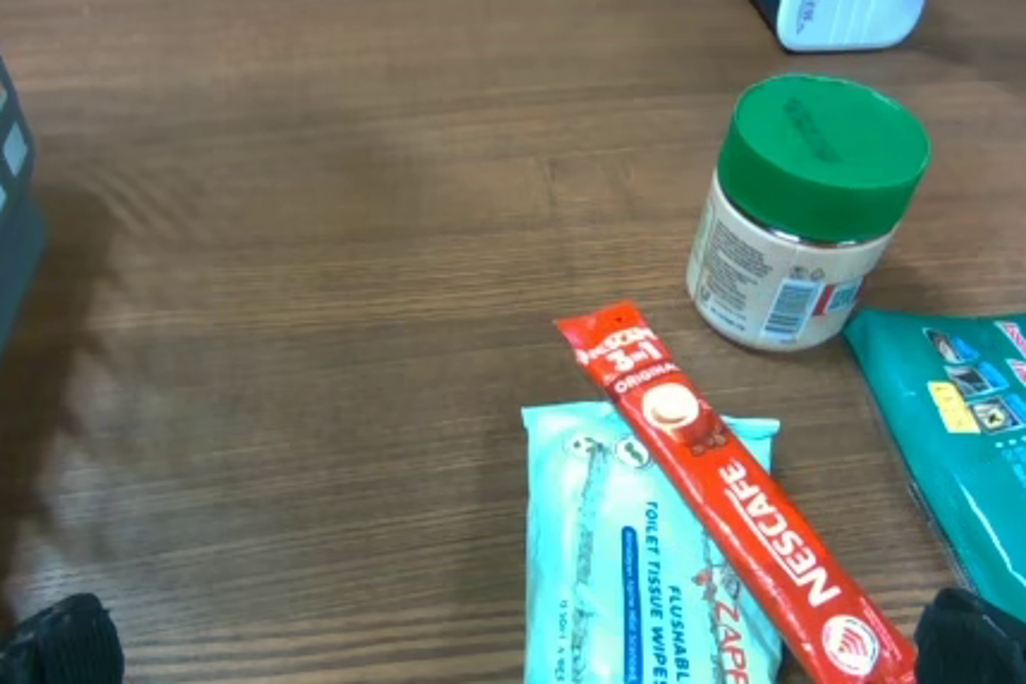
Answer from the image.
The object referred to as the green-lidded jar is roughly 4in long.
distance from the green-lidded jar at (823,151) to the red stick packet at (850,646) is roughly 6in
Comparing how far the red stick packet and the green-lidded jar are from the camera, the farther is the green-lidded jar.
